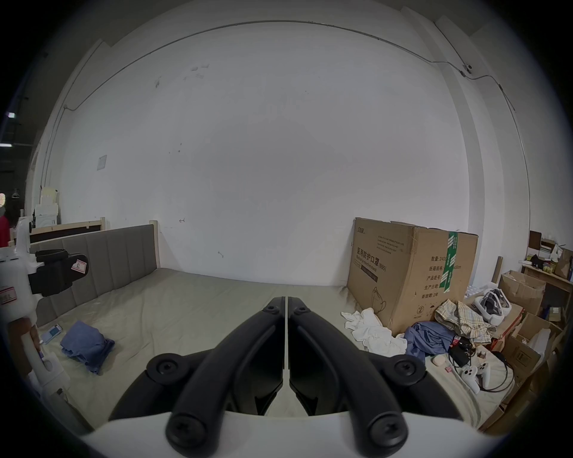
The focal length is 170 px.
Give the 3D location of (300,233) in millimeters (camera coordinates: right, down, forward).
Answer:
(97, 22, 1138)

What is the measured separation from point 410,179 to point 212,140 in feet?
5.097

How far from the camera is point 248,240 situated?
115.0 centimetres

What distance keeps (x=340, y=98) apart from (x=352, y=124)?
24.6cm

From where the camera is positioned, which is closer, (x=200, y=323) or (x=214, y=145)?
(x=200, y=323)

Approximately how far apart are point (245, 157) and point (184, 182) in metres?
0.507

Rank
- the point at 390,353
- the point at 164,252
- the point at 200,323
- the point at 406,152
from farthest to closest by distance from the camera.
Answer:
the point at 164,252, the point at 406,152, the point at 200,323, the point at 390,353

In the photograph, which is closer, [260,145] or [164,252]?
[260,145]

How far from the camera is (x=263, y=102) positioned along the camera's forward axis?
3.407ft

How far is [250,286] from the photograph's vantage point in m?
1.078

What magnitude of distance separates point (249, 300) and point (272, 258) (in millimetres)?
355

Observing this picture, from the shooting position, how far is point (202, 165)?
109.7cm

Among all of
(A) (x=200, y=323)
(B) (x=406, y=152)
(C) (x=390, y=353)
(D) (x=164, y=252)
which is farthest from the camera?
(D) (x=164, y=252)

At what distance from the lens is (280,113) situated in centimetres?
104.7

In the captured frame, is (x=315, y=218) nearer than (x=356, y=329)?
No

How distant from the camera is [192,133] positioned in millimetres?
1068

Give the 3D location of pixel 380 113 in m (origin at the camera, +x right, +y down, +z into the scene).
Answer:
(0.761, -0.935, 1.018)

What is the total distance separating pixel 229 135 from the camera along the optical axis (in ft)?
3.512

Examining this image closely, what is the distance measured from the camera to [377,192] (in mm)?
1094

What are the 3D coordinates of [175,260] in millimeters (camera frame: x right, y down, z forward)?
(-900, 251, 1174)

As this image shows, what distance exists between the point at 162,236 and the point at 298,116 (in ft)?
4.630

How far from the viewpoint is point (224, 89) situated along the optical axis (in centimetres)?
102.3

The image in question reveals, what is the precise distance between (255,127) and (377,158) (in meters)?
0.912
